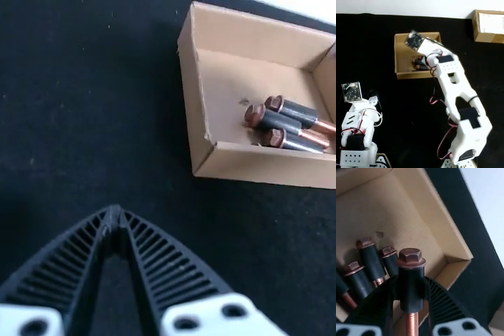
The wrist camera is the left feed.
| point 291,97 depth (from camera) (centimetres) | 32.8 |
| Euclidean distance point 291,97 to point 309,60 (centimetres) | 5.6 |
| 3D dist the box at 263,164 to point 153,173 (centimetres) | 7.9 |
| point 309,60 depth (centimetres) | 35.0 |
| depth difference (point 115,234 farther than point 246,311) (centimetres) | 4.2 |
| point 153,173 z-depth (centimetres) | 22.8 |
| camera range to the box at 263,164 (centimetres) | 23.4 |
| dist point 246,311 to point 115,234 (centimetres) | 5.7 |
